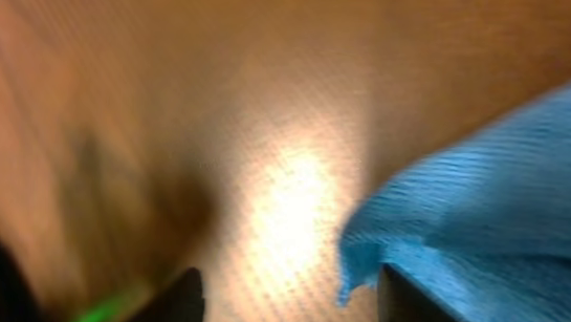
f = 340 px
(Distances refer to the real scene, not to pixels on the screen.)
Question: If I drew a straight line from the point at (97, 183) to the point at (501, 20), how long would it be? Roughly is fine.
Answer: Straight line: 237 mm.

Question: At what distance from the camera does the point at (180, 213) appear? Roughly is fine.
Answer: That's 193 mm.

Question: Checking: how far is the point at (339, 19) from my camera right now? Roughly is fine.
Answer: The camera is 137 mm from the point at (339, 19).

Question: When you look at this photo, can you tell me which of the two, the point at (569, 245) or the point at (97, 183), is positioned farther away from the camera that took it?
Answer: The more distant is the point at (97, 183).

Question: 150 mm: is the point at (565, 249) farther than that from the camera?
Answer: Nope

